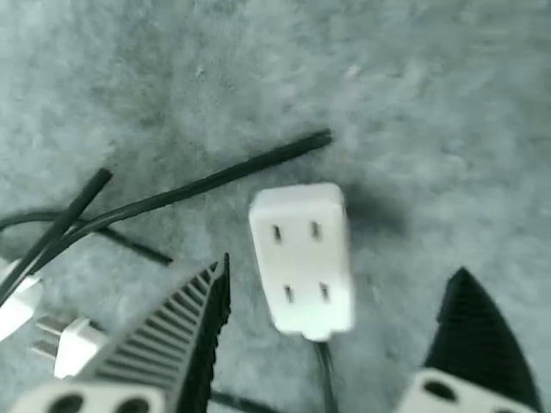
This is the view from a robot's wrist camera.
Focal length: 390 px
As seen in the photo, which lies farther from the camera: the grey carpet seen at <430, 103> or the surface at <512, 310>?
The surface at <512, 310> lies farther out.

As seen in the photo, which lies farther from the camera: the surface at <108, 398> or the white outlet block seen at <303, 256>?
The white outlet block seen at <303, 256> lies farther out.

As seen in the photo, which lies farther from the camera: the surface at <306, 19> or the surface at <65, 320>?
The surface at <65, 320> lies farther out.

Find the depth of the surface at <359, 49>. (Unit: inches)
About 4.7 in from the camera.

